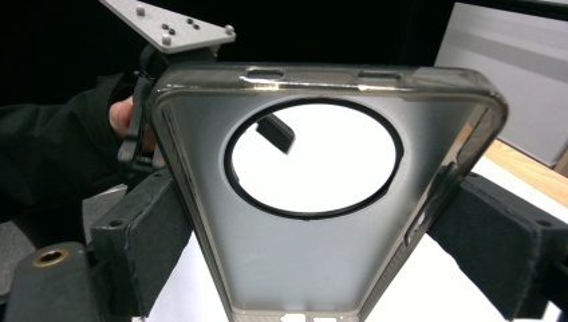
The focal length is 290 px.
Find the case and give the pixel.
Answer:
[302, 267]

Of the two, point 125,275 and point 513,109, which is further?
point 513,109

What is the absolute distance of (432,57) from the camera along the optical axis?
4.769ft

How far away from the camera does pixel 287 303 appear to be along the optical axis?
0.143 meters

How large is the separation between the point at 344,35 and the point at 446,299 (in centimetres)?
123.9

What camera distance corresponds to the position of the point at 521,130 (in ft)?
4.451

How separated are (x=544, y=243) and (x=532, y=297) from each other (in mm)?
13

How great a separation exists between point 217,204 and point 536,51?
1.646 meters

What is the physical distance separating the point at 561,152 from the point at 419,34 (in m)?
0.805

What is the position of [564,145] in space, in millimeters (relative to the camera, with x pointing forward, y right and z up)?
(1222, 1187, 63)

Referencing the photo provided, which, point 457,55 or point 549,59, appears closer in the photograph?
point 549,59

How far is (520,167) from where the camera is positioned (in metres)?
0.450

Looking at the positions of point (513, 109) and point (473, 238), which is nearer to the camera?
point (473, 238)

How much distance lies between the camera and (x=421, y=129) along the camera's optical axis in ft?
0.208

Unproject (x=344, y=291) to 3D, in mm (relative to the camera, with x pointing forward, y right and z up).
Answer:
(126, 27, -57)

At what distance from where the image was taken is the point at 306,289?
0.411ft

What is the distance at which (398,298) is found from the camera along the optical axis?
0.271 m

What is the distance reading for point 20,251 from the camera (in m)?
1.126
